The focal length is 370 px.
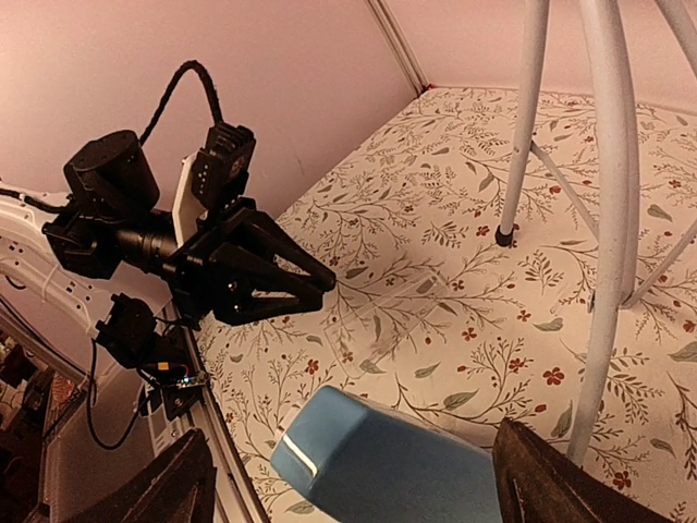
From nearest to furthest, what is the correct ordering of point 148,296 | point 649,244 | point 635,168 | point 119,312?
point 635,168, point 649,244, point 119,312, point 148,296

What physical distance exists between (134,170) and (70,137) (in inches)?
17.74

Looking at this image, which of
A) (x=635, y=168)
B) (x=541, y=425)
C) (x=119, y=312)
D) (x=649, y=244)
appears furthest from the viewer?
(x=119, y=312)

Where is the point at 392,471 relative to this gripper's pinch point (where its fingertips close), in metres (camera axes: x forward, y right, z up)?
(0.017, 0.013, -0.019)

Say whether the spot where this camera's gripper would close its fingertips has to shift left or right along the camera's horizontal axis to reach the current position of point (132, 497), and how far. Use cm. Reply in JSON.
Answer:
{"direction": "left", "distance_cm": 4.7}

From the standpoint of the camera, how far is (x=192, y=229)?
0.817ft

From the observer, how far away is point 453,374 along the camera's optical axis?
0.315 meters

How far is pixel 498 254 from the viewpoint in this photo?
37.9cm

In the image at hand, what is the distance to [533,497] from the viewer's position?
0.218 ft

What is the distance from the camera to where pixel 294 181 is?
0.775 meters

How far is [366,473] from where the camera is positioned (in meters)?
0.107

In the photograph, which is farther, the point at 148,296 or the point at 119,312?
the point at 148,296

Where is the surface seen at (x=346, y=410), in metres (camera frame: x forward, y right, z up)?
(0.117, -0.001, -0.050)

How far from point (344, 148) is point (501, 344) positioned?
0.616 meters

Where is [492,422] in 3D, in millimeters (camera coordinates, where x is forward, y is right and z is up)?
(267, 115, -132)

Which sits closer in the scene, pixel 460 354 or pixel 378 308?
pixel 460 354

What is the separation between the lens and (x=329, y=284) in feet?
0.850

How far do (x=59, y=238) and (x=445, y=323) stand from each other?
386 mm

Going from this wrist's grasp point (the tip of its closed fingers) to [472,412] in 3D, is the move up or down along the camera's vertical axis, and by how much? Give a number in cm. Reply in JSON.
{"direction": "down", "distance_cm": 7.6}

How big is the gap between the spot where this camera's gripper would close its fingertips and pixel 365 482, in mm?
24

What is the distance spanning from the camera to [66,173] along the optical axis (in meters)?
0.233

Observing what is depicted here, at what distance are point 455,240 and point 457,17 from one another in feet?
1.548

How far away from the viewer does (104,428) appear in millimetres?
532

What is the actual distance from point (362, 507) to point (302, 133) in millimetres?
737

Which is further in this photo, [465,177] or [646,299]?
[465,177]

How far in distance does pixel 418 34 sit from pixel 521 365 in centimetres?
71.0

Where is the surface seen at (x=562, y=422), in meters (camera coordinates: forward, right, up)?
(0.235, 0.163, -0.126)
